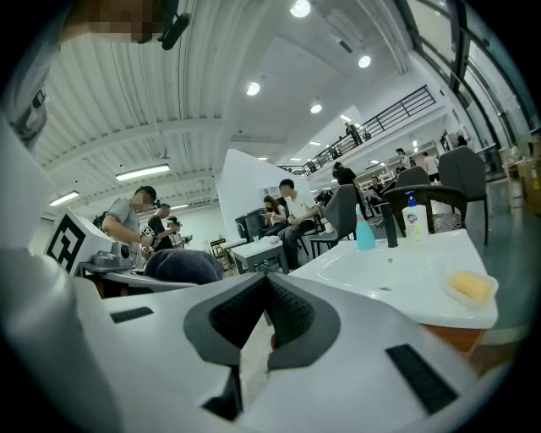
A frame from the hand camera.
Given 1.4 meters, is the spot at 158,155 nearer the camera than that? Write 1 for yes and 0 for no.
0
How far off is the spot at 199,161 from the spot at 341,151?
5.73 meters
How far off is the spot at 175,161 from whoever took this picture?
2.44 meters
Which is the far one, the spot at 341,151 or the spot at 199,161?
the spot at 341,151
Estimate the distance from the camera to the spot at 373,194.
2.83 meters
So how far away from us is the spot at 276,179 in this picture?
4.50 meters
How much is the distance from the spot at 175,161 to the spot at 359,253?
3.48 meters
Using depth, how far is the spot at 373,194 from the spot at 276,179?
3.07 meters
